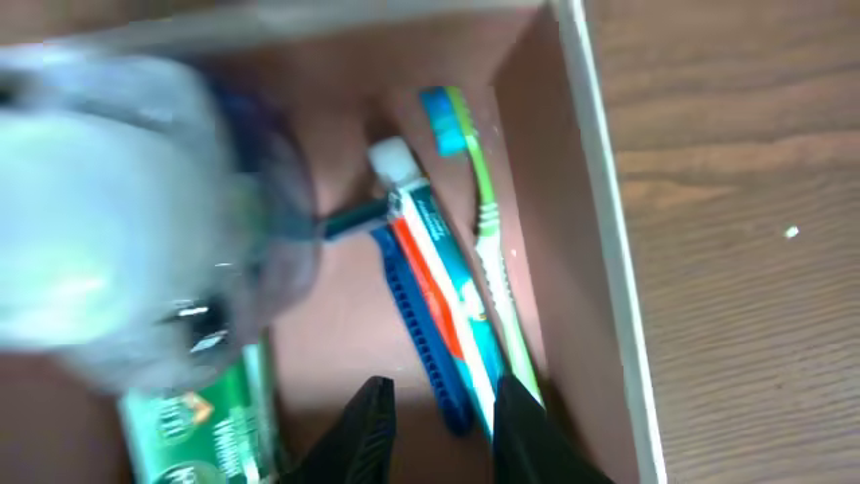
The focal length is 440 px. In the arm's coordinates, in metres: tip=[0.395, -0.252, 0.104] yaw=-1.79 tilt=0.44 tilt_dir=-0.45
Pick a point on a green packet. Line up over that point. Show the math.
Green packet: pixel (202, 437)
Where the gripper would land: (406, 309)
Offset right in the picture ≈ -0.080 m
Offset up in the picture ≈ -0.045 m
Picture right, in the arm's axes = (cos(yaw), sin(yaw)) = (cos(-1.79), sin(-1.79)) = (-0.217, -0.976)
Picture up, in the arm's axes = (-sin(yaw), cos(yaw)) = (0.976, -0.217)
Move = offset right * picture right + offset up * picture up = -0.080 * (-0.217, -0.976) + (-0.045) * (0.976, -0.217) = (-0.027, 0.088) m
Goal = tip + move = (0.395, -0.252) + (-0.027, 0.088) = (0.368, -0.164) m
Distance to move = sqrt((-0.027)^2 + 0.088^2) = 0.092 m
Already lined up (within 0.02 m)? 0.092 >= 0.02, so no
